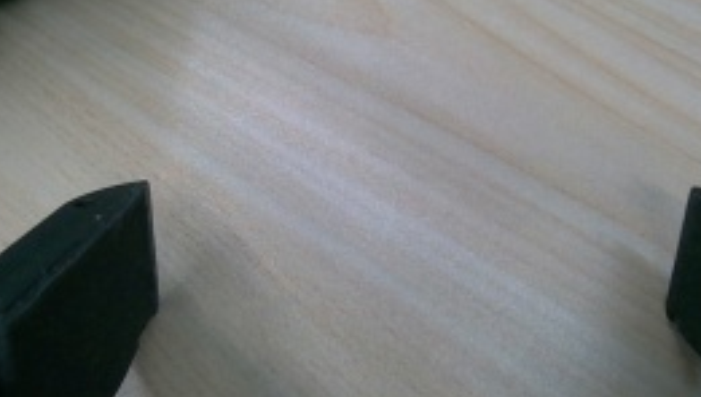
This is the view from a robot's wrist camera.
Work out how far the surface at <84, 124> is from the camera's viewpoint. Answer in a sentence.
In this image, the depth of the surface at <84, 124> is roughly 11.6 cm.
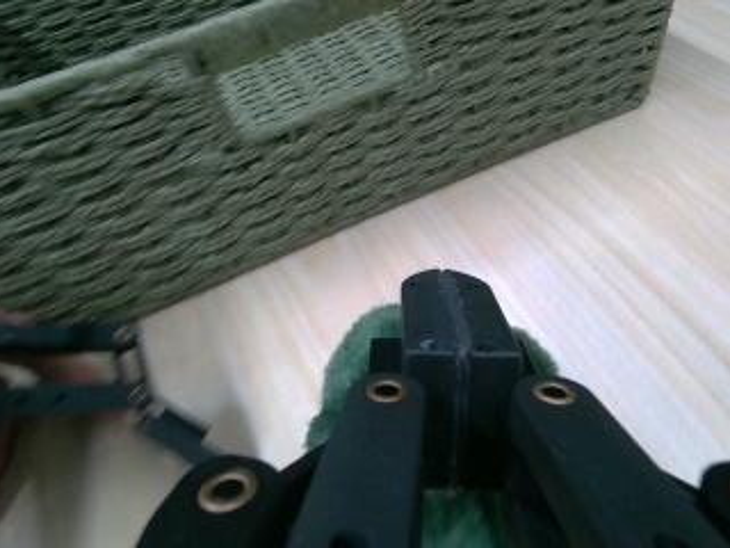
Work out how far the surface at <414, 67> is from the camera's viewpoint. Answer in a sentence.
In this image, the depth of the surface at <414, 67> is roughly 22.0 cm.
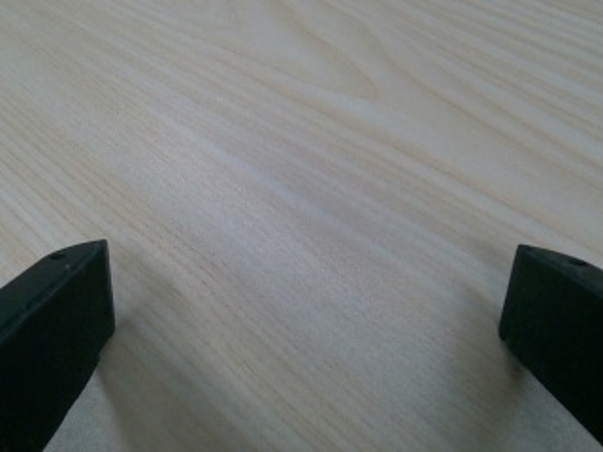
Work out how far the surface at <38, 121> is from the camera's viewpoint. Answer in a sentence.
In this image, the depth of the surface at <38, 121> is roughly 12.0 cm.
